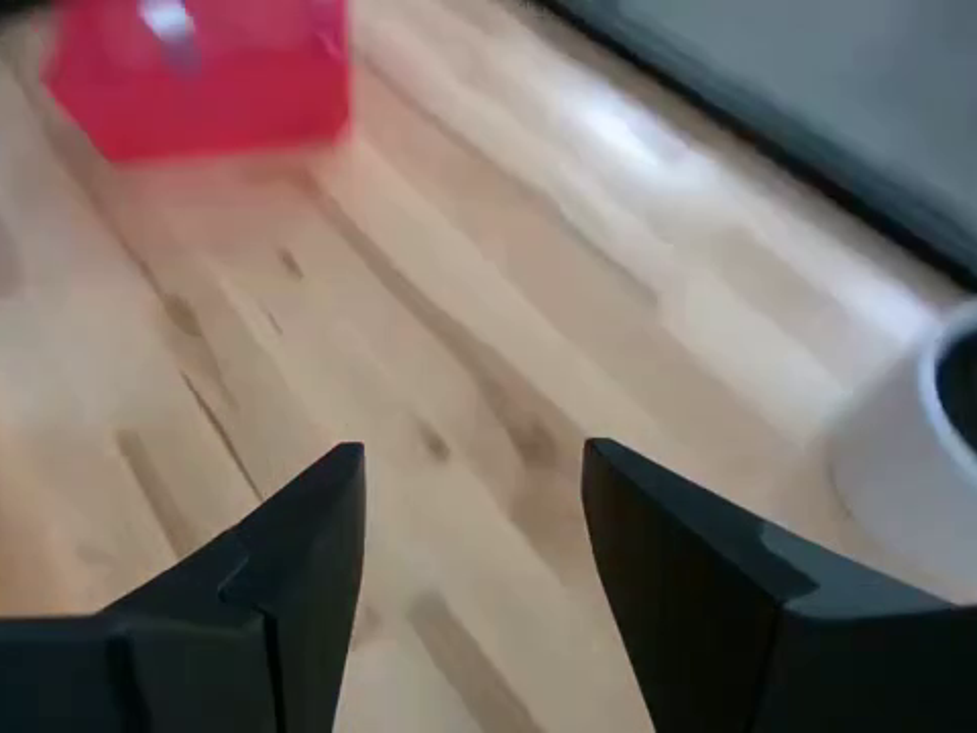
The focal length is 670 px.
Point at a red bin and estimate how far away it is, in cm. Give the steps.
Location: (196, 72)
Opposite edges: (45, 81), (349, 81)
Span in the image = 349 - 45 = 304 px
True span ~ 18.1 cm
Distance from the camera = focal length * true span / span in the image = 670 * 18.1 / 304 = 39.9 cm
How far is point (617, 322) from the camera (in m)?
0.354
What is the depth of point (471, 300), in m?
0.366
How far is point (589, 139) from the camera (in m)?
0.425
